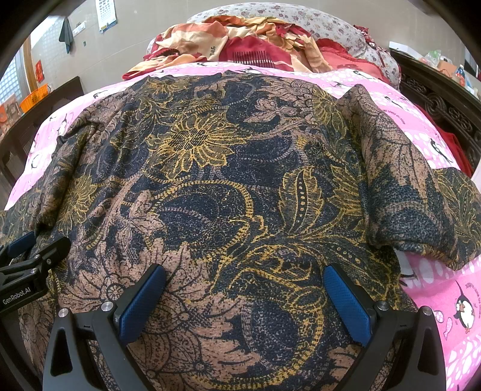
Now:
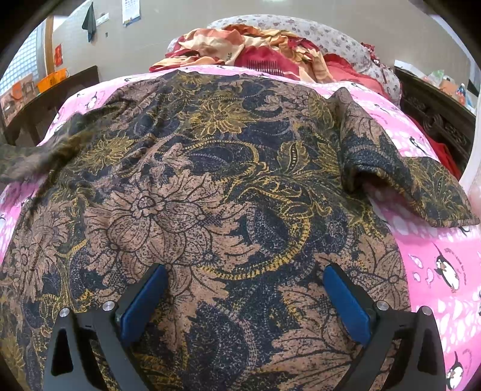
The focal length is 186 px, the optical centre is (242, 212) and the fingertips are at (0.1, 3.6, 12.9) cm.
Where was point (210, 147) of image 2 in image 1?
[186, 195]
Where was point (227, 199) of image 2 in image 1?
[214, 288]
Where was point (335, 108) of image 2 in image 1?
[352, 115]
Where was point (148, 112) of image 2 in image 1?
[111, 140]
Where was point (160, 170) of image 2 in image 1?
[128, 238]
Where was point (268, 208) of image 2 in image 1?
[270, 300]
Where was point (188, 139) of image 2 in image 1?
[158, 182]
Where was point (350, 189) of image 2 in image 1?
[376, 247]
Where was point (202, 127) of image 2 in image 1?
[175, 160]
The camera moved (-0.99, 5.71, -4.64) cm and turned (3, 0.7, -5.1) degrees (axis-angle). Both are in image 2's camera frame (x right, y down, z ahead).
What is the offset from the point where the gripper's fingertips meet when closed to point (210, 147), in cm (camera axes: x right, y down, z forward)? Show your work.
Same point in image 1: (186, 195)
Lens distortion: small
With the camera's turn undone = (186, 195) rotated by (-3, -0.7, 5.1) degrees = (185, 200)
Shift in y = 200 - 147 = 53 px
Pixels from centre = 200 - 212 = -12 px
Depth = (focal length * move down - pixels from centre * move ahead) / shift = (186 * 5.71 - (-12) * (-4.64)) / 53 = (1062.06 - 55.68) / 53 = 1006.38 / 53 = 19.0 cm
Right of the camera ≈ -3.4 cm
Down from the camera ≈ -6.9 cm
Offset = (right, down, depth) - fingertips = (-3.4, -6.9, 19.0) - (0.1, 3.6, 12.9) = (-3.5, -10.5, 6.1) cm
Between the fingers? no
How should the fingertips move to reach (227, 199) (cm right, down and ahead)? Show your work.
Same point in image 1: (214, 288)
Lens distortion: small
With the camera's turn undone = (214, 288) rotated by (-3, -0.7, 5.1) degrees = (204, 297)
Shift in y = 297 - 199 = 98 px
Pixels from centre = 297 - 212 = 85 px
Depth = (focal length * move down - pixels from centre * move ahead) / shift = (186 * 5.71 - 85 * (-4.64)) / 98 = (1062.06 - (-394.4)) / 98 = 1456.46 / 98 = 14.9 cm
Right of the camera = (x - centre x) * depth / focal length = (227 - 242) * 14.9 / 186 = -1.2 cm
Down from the camera = (y - centre y) * depth / focal length = (199 - 212) * 14.9 / 186 = -1.0 cm
Offset = (right, down, depth) - fingertips = (-1.2, -1.0, 14.9) - (0.1, 3.6, 12.9) = (-1.3, -4.6, 2.0) cm
Between the fingers? no
